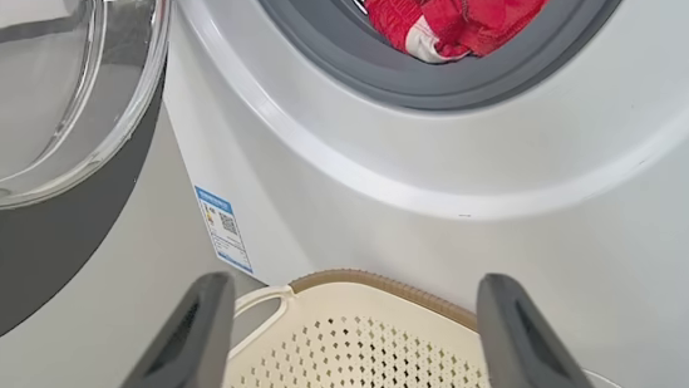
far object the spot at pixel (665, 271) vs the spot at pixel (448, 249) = The spot at pixel (448, 249).
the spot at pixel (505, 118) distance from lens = 0.401 m.
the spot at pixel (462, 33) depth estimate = 0.482 m.
